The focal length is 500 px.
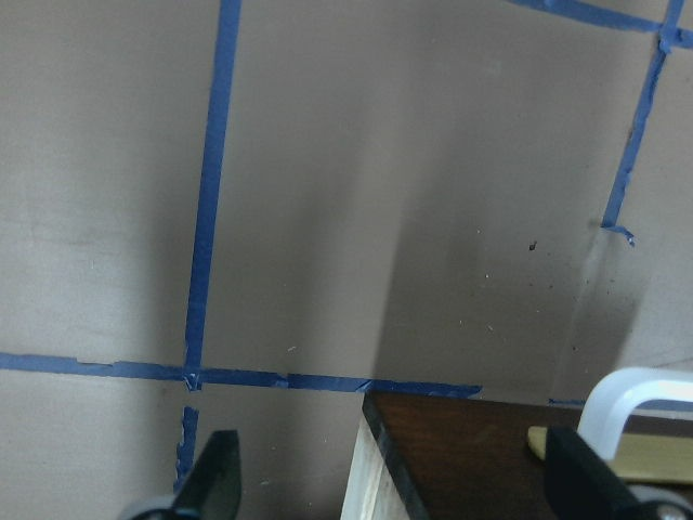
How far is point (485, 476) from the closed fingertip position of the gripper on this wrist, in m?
0.033

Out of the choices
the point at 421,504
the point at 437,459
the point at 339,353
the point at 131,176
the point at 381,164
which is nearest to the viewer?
the point at 421,504

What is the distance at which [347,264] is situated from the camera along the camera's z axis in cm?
29.5

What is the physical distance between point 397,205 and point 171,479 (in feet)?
0.716

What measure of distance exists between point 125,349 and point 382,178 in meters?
0.175

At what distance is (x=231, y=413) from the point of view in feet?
1.006

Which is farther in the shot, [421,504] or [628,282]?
[628,282]

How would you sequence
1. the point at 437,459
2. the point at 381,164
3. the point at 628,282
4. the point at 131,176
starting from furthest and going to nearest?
the point at 628,282 → the point at 381,164 → the point at 131,176 → the point at 437,459

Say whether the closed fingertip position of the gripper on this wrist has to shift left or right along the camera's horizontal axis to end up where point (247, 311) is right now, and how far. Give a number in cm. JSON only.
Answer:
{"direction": "left", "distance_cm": 7.2}

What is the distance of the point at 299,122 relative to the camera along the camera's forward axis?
269 millimetres

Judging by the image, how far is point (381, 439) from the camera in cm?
17.7

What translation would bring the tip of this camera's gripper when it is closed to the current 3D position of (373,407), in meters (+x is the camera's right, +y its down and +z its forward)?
(-0.003, -0.002, 0.031)

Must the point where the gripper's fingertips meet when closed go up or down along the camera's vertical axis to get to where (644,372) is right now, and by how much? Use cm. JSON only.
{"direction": "up", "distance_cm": 1.9}

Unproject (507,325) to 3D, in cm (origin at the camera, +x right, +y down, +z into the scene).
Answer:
(10.2, 4.1, 32.4)

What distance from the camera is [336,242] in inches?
11.41

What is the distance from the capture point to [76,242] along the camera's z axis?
0.868ft

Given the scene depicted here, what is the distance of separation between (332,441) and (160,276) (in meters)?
0.150

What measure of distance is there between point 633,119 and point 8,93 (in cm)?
34.2

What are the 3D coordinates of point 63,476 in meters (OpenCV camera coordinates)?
(-0.170, 0.128, 0.298)

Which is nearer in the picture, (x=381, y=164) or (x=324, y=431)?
(x=381, y=164)

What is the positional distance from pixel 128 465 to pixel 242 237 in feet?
0.515

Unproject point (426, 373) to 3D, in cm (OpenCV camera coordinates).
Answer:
(4.9, 7.2, 32.3)

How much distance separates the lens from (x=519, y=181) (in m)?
0.300

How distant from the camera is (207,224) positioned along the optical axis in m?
0.274

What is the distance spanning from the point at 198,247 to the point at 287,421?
0.123m

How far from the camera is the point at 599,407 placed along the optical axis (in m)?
0.173

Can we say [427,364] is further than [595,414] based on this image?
Yes
